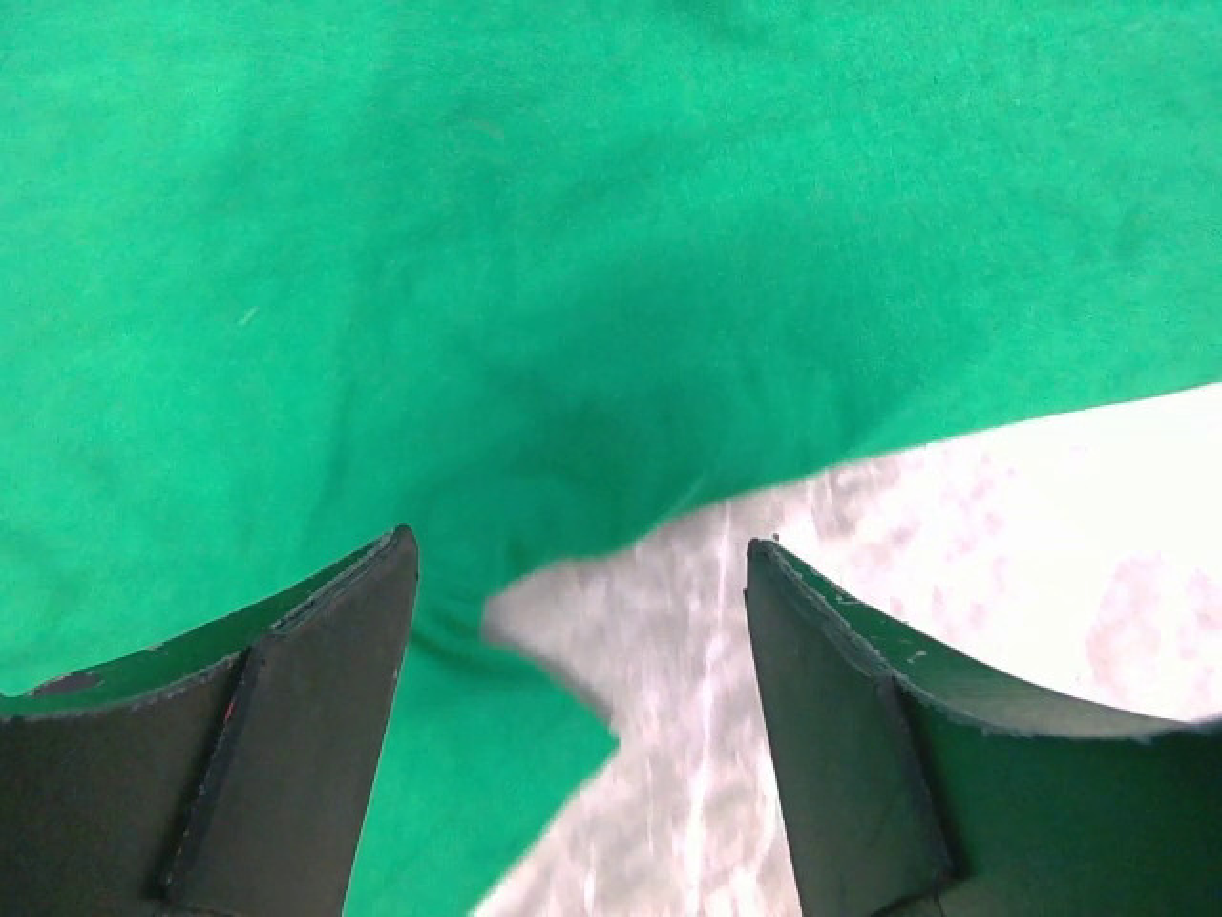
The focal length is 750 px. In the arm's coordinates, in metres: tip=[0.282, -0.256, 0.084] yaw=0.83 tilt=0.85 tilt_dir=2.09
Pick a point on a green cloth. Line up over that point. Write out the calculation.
Green cloth: at (516, 277)
Where the gripper would land: (511, 506)
Error right in the picture ≈ 0.000 m
Error up in the picture ≈ 0.064 m
Picture right, in the arm's axes = (cos(yaw), sin(yaw)) = (cos(0.83), sin(0.83)) = (0.675, 0.738)
Picture up, in the arm's axes = (-sin(yaw), cos(yaw)) = (-0.738, 0.675)
Move = error right × picture right + error up × picture up = 0.000 × (0.675, 0.738) + 0.064 × (-0.738, 0.675) = (-0.047, 0.043) m
Target = tip + move = (0.282, -0.256) + (-0.047, 0.043) = (0.235, -0.213) m
Length of the move = √((-0.047)² + 0.043²) = 0.064 m
Lined up already (within 0.02 m)? 0.064 ≥ 0.02, so no
